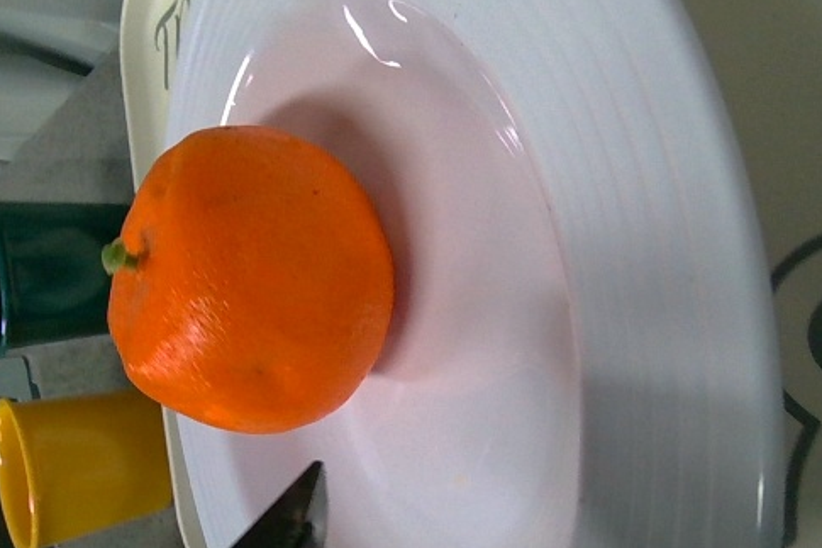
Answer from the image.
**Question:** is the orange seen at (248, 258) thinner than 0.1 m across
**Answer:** Yes

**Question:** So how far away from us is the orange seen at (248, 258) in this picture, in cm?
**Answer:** 14.3 cm

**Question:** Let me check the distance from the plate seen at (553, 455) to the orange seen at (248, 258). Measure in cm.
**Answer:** 7.7 cm

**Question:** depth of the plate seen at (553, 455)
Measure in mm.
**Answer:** 142 mm

